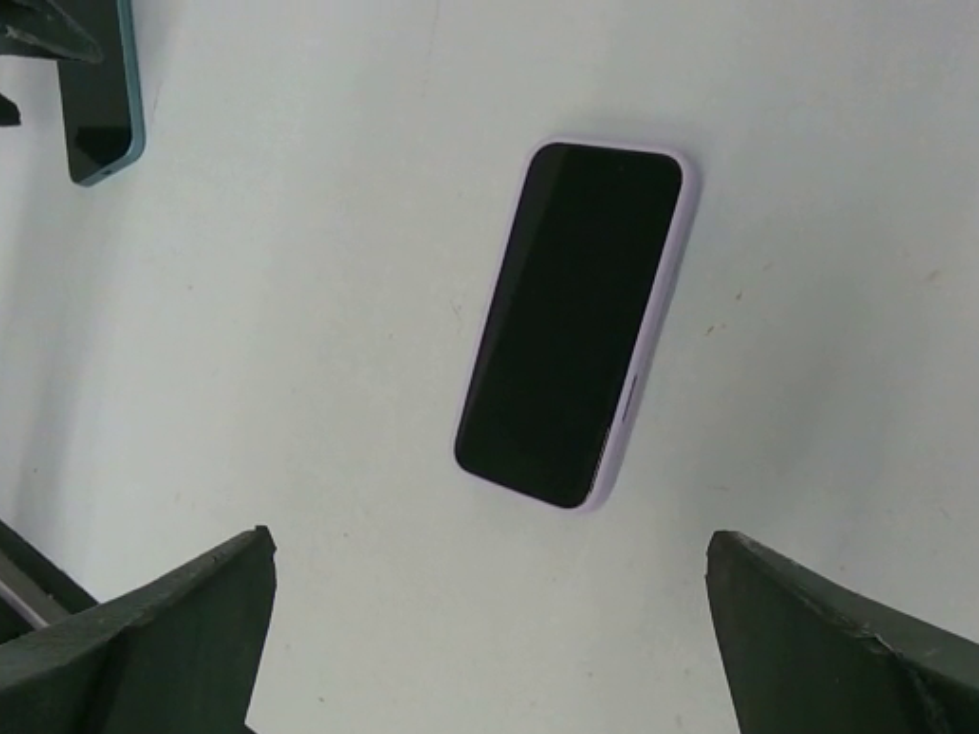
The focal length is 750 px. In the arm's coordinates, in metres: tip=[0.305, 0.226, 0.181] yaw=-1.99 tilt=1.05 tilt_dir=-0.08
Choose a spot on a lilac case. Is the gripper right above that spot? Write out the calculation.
Lilac case: at (687, 200)
Going straight down, the gripper lands at: (702, 525)
Offset right in the image ≈ 0.001 m
Offset up in the image ≈ 0.124 m
Image right, in the arm's axes = (cos(yaw), sin(yaw)) = (cos(-1.99), sin(-1.99)) = (-0.407, -0.913)
Image up, in the arm's axes = (-sin(yaw), cos(yaw)) = (0.913, -0.407)
Move = offset right * image right + offset up * image up = 0.001 * (-0.407, -0.913) + 0.124 * (0.913, -0.407) = (0.113, -0.051) m
New position = tip + move = (0.305, 0.226) + (0.113, -0.051) = (0.418, 0.175) m
Distance to move = sqrt(0.113^2 + (-0.051)^2) = 0.124 m
Lined up (within 0.02 m)? 0.124 >= 0.02, so no
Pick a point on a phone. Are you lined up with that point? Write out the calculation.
Phone: at (594, 245)
Going straight down, the gripper lands at: (702, 525)
Offset right in the image ≈ -0.037 m
Offset up in the image ≈ 0.112 m
Image right, in the arm's axes = (cos(yaw), sin(yaw)) = (cos(-1.99), sin(-1.99)) = (-0.407, -0.913)
Image up, in the arm's axes = (-sin(yaw), cos(yaw)) = (0.913, -0.407)
Move = offset right * image right + offset up * image up = -0.037 * (-0.407, -0.913) + 0.112 * (0.913, -0.407) = (0.117, -0.012) m
New position = tip + move = (0.305, 0.226) + (0.117, -0.012) = (0.422, 0.214) m
Distance to move = sqrt(0.117^2 + (-0.012)^2) = 0.118 m
Lined up (within 0.02 m)? 0.118 >= 0.02, so no
